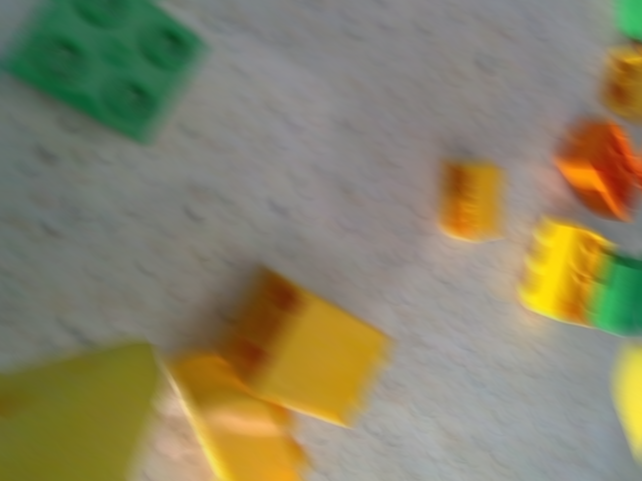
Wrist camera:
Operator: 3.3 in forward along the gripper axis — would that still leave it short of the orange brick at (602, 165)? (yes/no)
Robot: yes
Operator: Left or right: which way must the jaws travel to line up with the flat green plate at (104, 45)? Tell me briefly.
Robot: Left, judging by the image.
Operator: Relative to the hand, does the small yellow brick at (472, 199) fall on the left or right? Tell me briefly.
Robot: Confirmed: right.
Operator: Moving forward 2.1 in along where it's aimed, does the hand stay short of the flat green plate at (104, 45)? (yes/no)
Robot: no
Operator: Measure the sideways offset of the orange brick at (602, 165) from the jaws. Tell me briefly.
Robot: Just about 4.4 in right.
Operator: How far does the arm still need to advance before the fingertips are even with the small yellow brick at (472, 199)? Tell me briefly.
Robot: Approx. 4.1 in.
